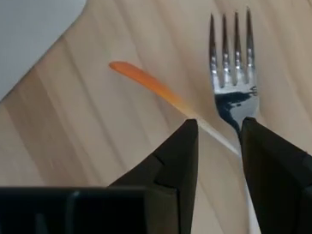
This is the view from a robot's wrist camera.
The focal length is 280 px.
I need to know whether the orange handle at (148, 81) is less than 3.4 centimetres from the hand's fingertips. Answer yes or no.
no
